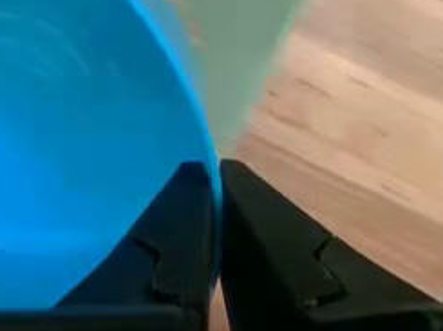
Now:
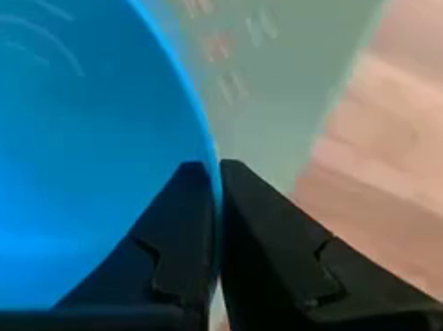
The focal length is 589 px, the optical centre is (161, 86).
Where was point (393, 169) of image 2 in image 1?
[361, 162]
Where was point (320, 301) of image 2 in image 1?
on the gripper
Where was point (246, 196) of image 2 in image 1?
on the gripper
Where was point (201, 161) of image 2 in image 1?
on the gripper
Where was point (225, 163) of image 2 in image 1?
on the gripper
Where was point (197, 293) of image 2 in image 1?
on the gripper
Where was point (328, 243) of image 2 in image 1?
on the gripper
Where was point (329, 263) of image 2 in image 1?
on the gripper
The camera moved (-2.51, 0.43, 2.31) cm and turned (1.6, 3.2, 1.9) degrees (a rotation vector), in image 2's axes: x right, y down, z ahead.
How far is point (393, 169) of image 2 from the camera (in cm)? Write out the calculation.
In image 1: (361, 162)
Lens distortion: small
Corrected for the turn = (361, 162) rotated by (-1.6, -3.2, -1.9) degrees = (328, 171)
Shift in x = 328 - 393 = -65 px
Pixels from centre = 328 - 161 = 167 px
Depth = (focal length * move right - pixels from centre * move ahead) / shift = (589 * (-2.51) - 167 * 2.31) / (-65) = (-1478.39 - 385.77) / (-65) = -1864.16 / (-65) = 28.7 cm
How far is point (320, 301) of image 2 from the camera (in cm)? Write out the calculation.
In image 1: it moves with the camera, so can't triangulate
Estimated depth: about 5.8 cm
